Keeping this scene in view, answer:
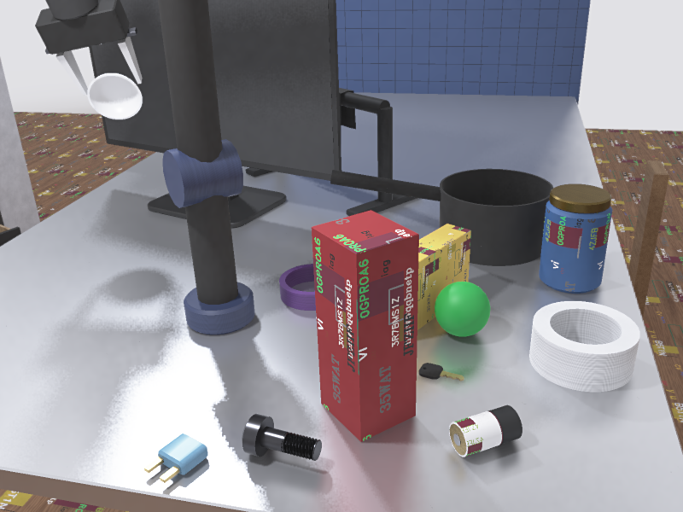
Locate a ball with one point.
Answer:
[462, 309]

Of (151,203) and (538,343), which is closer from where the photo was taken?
(538,343)

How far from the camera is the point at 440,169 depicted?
55.32 inches

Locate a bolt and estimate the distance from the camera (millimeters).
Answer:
(277,439), 626 millimeters

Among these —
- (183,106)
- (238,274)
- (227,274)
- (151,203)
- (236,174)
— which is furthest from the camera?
(151,203)

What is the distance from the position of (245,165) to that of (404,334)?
636 mm

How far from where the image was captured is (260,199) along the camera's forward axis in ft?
4.101

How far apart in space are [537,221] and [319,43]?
16.43 inches

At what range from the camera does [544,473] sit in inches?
24.12

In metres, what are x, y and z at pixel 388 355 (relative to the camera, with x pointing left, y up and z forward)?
(-0.045, -0.094, 0.636)

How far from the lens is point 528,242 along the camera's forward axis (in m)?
0.984

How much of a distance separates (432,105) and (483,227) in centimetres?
103.4

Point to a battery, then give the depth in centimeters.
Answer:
[485,430], 62.5 centimeters

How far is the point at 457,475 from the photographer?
0.613 meters

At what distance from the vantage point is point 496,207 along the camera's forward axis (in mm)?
951

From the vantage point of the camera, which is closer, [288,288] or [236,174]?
[236,174]

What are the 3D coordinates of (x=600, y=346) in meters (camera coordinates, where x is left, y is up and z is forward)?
(-0.272, -0.096, 0.708)

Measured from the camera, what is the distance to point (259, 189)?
1297 millimetres

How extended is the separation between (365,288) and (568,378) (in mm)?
276

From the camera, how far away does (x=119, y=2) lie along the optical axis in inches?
37.76

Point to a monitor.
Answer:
(254, 91)
